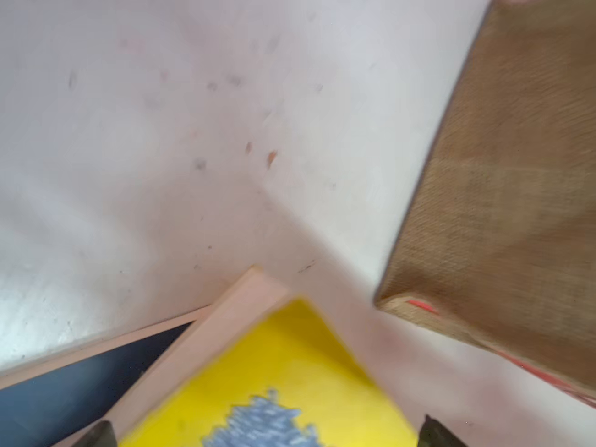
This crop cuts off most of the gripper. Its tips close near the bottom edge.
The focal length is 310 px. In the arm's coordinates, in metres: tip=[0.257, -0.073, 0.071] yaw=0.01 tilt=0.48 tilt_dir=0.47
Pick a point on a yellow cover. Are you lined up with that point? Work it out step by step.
Yellow cover: pixel (227, 427)
Spot straight below the gripper: (246, 407)
Gap right in the picture ≈ -0.006 m
Gap up in the picture ≈ -0.008 m
Picture right, in the arm's axes = (cos(yaw), sin(yaw)) = (cos(0.01), sin(0.01)) = (1.000, 0.010)
Picture up, in the arm's axes = (-sin(yaw), cos(yaw)) = (-0.010, 1.000)
Move = gap right · picture right + gap up · picture up = -0.006 · (1.000, 0.010) + (-0.008) · (-0.010, 1.000) = (-0.006, -0.008) m
Goal = tip + move = (0.257, -0.073) + (-0.006, -0.008) = (0.251, -0.081) m
Length of the move = √((-0.006)² + (-0.008)²) = 0.010 m
Lined up (within 0.02 m)? 0.010 < 0.02, so yes
